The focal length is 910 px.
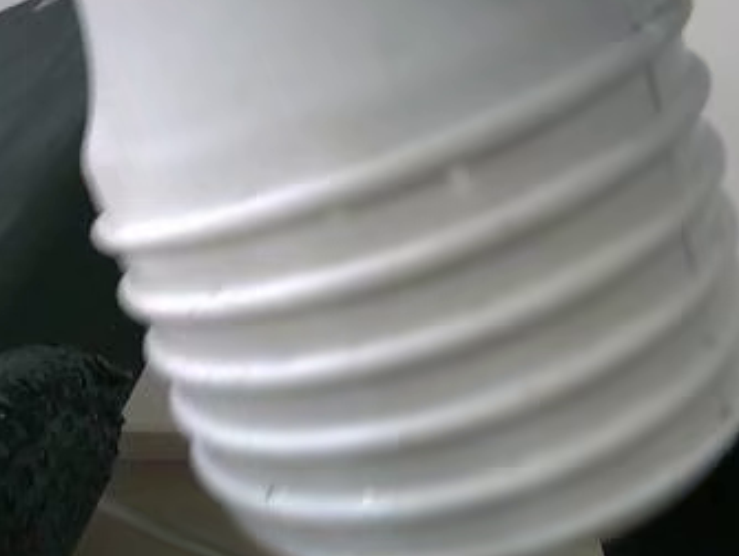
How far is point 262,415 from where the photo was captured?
62mm

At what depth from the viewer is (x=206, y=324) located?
61mm

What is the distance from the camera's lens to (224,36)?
0.057 meters

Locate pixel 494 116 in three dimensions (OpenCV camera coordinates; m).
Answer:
(0.007, -0.010, 0.054)

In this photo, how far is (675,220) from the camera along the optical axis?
6.0cm

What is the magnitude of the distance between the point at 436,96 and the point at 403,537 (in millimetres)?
30

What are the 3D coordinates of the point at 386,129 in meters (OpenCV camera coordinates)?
(0.001, -0.009, 0.055)

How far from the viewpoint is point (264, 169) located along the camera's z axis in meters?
0.057

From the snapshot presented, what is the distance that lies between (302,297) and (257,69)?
1.5cm

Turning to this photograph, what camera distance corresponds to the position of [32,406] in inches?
3.10

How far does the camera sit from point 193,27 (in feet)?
0.187

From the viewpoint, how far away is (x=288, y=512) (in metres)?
0.064

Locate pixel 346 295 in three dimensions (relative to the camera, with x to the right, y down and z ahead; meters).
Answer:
(-0.002, 0.001, 0.056)

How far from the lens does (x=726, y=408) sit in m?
0.068
